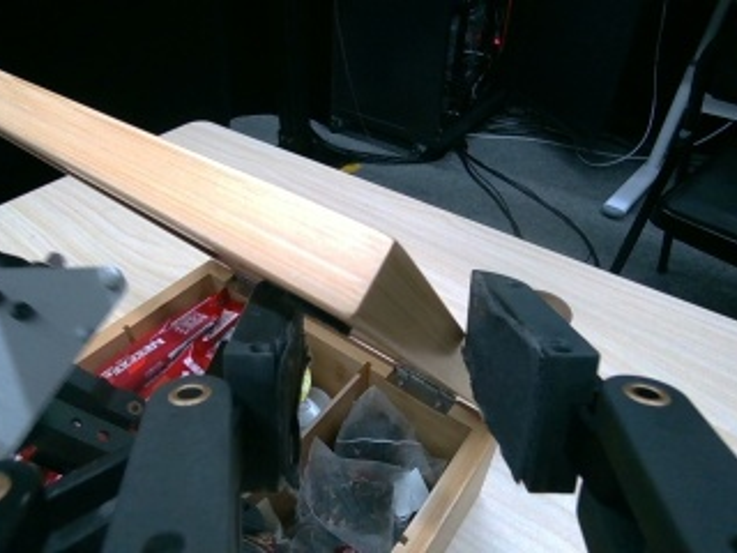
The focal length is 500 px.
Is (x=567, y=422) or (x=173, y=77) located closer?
(x=567, y=422)

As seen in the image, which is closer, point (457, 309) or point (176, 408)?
point (176, 408)

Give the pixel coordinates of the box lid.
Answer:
(201, 197)

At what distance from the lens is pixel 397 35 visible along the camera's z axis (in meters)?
1.68

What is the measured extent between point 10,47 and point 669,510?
1335 mm

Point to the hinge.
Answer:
[420, 388]

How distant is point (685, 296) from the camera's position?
4.597 ft

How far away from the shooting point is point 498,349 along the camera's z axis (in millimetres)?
87

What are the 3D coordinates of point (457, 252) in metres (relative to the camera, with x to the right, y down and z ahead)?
(0.086, -0.024, 0.497)

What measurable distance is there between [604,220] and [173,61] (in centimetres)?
140.3

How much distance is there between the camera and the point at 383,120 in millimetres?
1888

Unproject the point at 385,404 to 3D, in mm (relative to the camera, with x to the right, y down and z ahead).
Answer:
(9, 68, 269)

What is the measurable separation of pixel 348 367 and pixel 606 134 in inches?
81.58

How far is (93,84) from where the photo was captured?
3.880 ft

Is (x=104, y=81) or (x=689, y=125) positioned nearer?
(x=689, y=125)

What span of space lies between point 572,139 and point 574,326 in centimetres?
185.4

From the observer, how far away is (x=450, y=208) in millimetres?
1694

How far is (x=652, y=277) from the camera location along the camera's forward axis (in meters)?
1.46

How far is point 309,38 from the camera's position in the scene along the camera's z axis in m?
1.77
